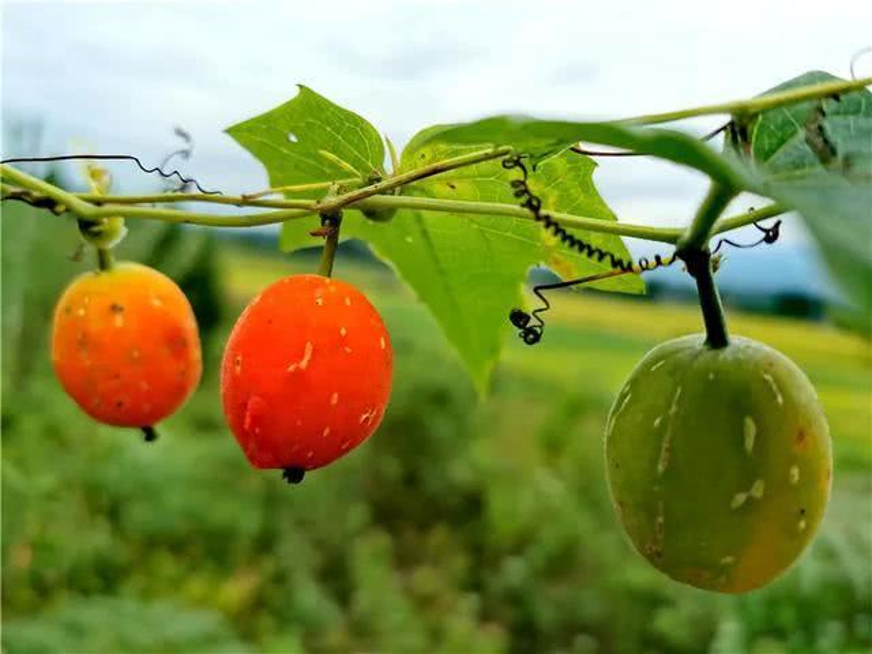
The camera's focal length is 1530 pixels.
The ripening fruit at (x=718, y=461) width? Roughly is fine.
5 centimetres
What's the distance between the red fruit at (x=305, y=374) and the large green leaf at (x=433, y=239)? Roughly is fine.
8 centimetres
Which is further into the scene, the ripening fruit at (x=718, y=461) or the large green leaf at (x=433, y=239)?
the large green leaf
